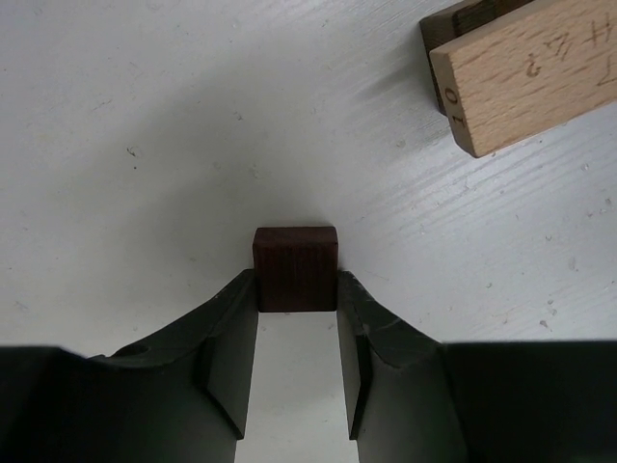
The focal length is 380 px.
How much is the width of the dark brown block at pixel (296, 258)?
About 29 mm.
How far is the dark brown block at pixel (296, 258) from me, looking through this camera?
About 133 mm.
